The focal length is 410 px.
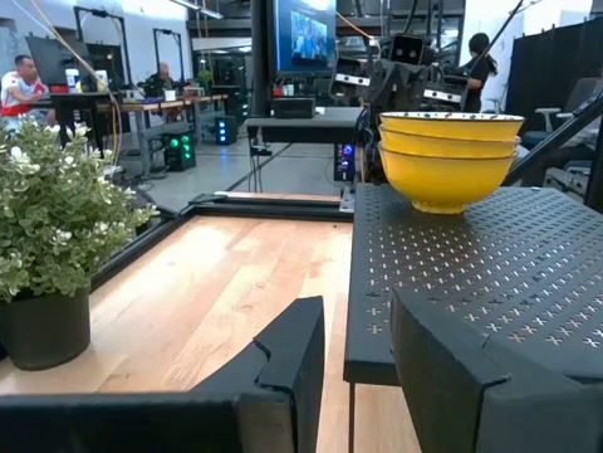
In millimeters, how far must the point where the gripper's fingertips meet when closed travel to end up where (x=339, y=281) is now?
447

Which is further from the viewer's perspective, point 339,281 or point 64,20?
point 64,20

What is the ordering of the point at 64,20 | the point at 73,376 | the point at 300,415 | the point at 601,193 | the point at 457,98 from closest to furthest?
the point at 300,415 < the point at 73,376 < the point at 457,98 < the point at 601,193 < the point at 64,20

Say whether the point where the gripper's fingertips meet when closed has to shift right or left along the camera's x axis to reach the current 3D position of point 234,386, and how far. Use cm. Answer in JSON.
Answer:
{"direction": "left", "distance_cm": 2.3}

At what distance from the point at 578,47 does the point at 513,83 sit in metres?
0.655

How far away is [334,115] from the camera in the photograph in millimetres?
1244

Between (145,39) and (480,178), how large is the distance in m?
4.373

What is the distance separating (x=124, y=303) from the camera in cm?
50.0

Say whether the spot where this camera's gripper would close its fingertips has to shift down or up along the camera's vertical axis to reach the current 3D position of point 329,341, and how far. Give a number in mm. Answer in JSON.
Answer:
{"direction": "down", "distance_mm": 100}

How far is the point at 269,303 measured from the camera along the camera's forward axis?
495 mm

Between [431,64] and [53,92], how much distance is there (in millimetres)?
3620

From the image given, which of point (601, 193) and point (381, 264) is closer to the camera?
point (381, 264)

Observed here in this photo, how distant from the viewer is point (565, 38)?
3.260 metres

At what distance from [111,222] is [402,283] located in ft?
0.817

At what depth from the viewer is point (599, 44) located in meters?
3.006

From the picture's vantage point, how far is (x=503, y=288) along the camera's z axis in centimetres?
23.0

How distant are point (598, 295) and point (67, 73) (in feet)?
13.229

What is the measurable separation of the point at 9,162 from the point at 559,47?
4097 millimetres

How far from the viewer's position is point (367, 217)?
1.164 ft

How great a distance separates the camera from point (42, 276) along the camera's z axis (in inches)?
11.99

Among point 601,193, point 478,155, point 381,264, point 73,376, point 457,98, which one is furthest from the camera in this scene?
point 601,193

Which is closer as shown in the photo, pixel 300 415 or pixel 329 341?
pixel 300 415

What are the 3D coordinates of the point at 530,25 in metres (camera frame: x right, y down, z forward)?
(2.081, -1.818, 3.602)

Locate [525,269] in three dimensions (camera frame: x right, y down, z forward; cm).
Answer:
(14.2, 2.7, 25.1)

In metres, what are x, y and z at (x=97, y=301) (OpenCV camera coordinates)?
(-0.252, 0.093, 0.508)

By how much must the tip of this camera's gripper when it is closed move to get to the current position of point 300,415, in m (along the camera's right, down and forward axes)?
(-0.014, 0.010, -0.044)

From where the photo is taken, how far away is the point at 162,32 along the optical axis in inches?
158.07
